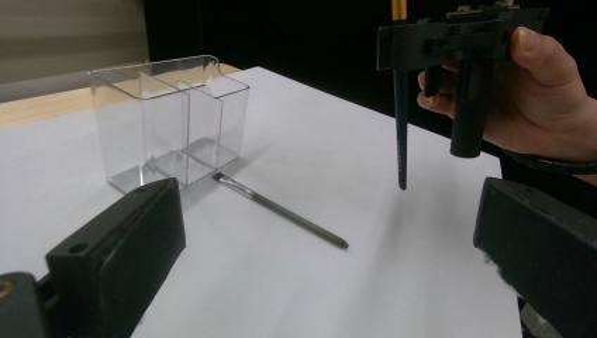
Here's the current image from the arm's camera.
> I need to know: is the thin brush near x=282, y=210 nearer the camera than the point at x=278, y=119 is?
yes
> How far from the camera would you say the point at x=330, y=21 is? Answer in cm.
The distance from the camera to the point at x=330, y=21 is 86.9 cm.
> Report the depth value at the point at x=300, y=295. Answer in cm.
The point at x=300, y=295 is at a depth of 22.4 cm.
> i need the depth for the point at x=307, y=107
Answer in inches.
The distance between the lens and the point at x=307, y=107 is 20.7 in.
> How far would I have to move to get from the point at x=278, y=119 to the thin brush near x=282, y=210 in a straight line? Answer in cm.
The distance separating the point at x=278, y=119 and the thin brush near x=282, y=210 is roughly 20.8 cm.
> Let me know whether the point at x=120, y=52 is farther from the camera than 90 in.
no
